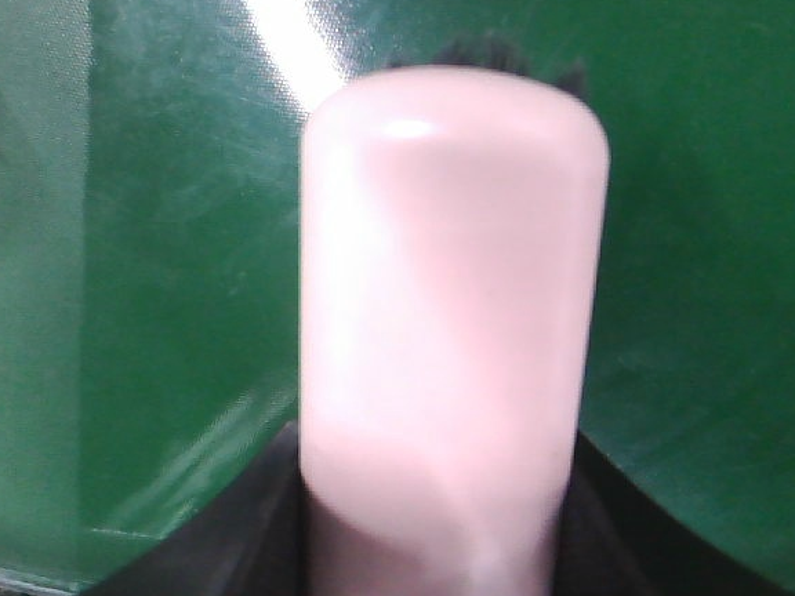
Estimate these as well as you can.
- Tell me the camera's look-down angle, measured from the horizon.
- About 71 deg
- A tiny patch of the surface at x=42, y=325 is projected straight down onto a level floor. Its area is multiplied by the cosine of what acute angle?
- About 0 deg
